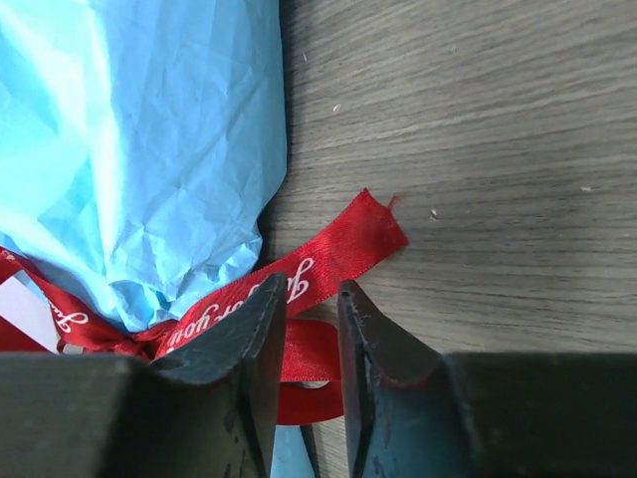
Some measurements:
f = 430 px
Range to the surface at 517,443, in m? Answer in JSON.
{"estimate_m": 0.031}
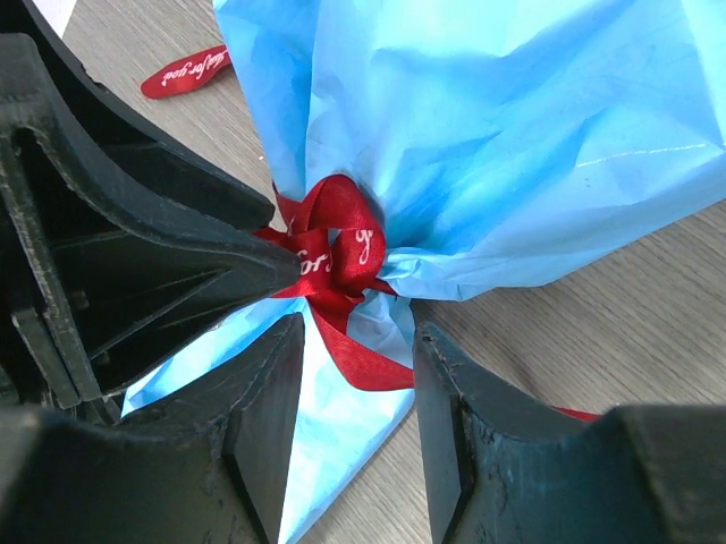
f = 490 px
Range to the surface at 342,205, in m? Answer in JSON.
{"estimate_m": 0.185}
